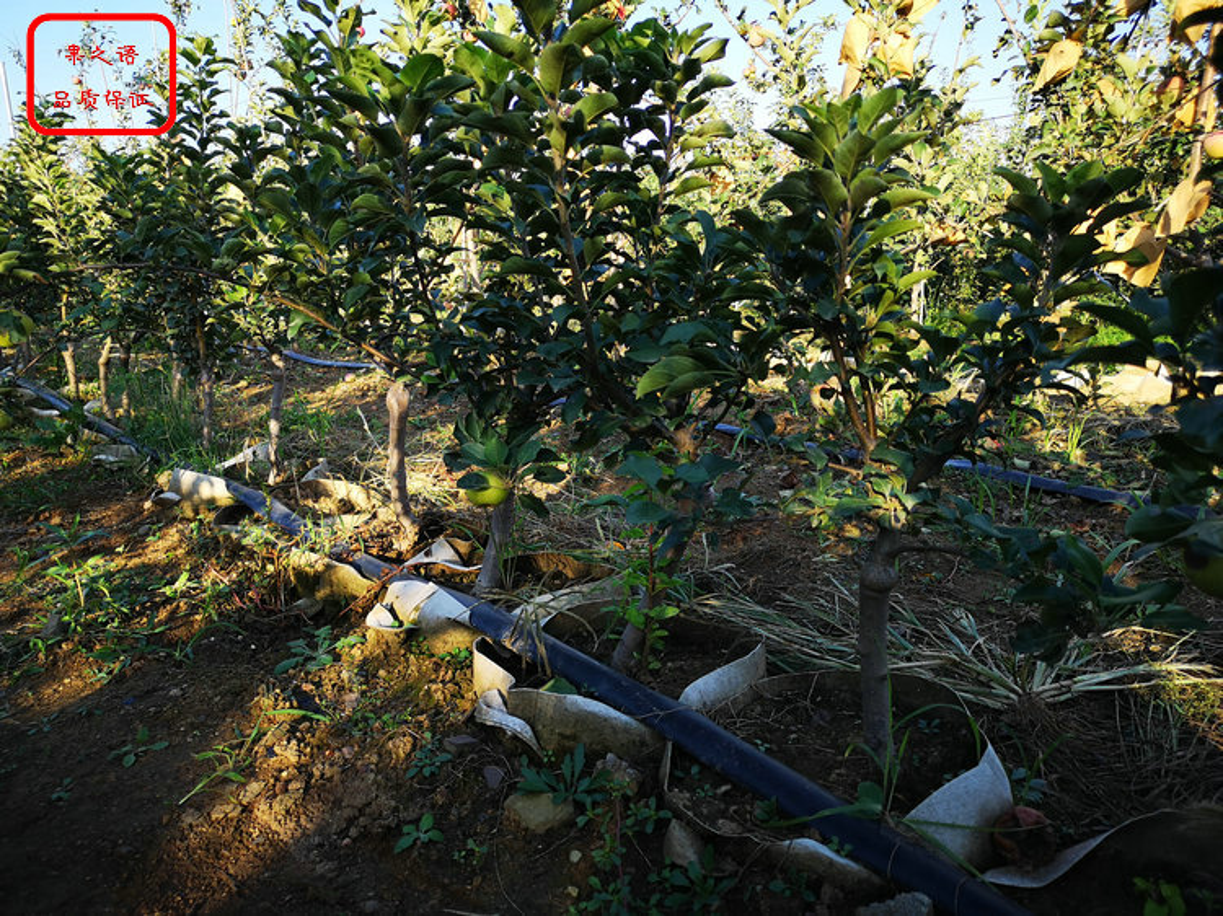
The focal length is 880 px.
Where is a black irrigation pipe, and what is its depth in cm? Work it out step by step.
Position in the image: (988, 473)
Endpoints: (715, 427), (1142, 502)
Size in pixels = √((1142 − 715)² + (502 − 427)²) = 434 px
True size ≈ 96.5 cm
Distance = focal length × true size ÷ size in pixels = 880 × 96.5 ÷ 434 = 195.7 cm
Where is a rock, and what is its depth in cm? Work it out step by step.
Position in the image: (900, 907)
Endpoints: (855, 911), (933, 903)
Size in pixels = √((933 − 855)² + (911 − 903)²) = 78 px
True size ≈ 7.7 cm
Distance = focal length × true size ÷ size in pixels = 880 × 7.7 ÷ 78 = 86.9 cm
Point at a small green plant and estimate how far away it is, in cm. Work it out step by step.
Position in the image: (568, 781)
Endpoints: (522, 776), (610, 786)
Size in pixels = √((610 − 522)² + (786 − 776)²) = 89 px
True size ≈ 10.9 cm
Distance = focal length × true size ÷ size in pixels = 880 × 10.9 ÷ 89 = 107.8 cm
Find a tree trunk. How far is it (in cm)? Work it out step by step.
Position in the image: (876, 639)
Endpoints: (879, 758), (881, 527)
Size in pixels = √((881 − 879)² + (758 − 527)²) = 231 px
True size ≈ 26.8 cm
Distance = focal length × true size ÷ size in pixels = 880 × 26.8 ÷ 231 = 102.1 cm
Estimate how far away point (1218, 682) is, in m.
1.165
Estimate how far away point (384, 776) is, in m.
1.163
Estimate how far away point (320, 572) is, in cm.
160.2
